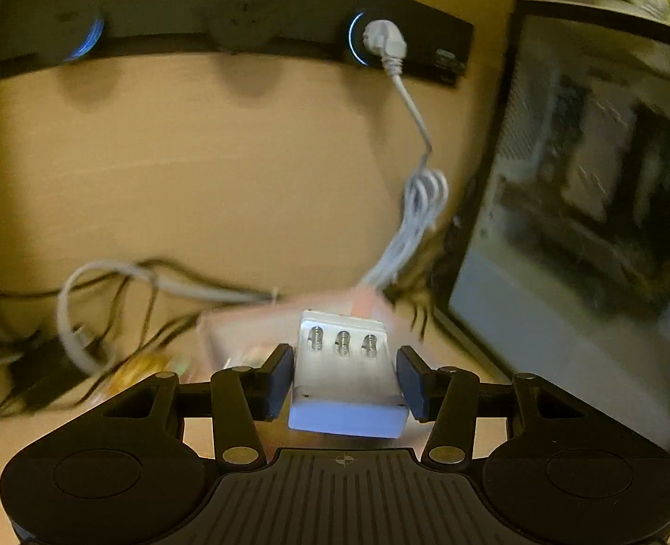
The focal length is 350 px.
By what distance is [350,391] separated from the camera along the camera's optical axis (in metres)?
0.129

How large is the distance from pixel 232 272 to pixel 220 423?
1.081 feet

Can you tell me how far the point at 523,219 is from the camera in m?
0.332

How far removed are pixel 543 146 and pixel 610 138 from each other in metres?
0.076

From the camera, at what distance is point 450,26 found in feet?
1.017

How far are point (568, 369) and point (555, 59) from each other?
311 millimetres

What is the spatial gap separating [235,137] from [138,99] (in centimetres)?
10.4

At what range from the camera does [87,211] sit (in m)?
0.279

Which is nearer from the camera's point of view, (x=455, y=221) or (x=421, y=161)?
(x=421, y=161)

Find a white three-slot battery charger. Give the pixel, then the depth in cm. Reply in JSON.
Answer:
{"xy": [348, 395], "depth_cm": 12.7}

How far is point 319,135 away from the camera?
350 mm

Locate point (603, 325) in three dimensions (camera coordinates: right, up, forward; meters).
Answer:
(0.252, -0.050, 0.258)

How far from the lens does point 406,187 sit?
41.1 cm

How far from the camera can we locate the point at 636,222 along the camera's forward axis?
0.219 metres

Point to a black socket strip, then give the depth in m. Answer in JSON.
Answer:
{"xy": [229, 11], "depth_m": 0.226}

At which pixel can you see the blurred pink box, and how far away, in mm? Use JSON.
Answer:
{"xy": [229, 330], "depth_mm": 339}

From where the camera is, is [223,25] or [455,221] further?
[455,221]

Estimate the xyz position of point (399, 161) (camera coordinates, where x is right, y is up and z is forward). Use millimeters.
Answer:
(78, 134, 408)

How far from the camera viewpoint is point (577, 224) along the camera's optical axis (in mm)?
276

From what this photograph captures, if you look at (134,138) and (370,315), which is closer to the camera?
(134,138)
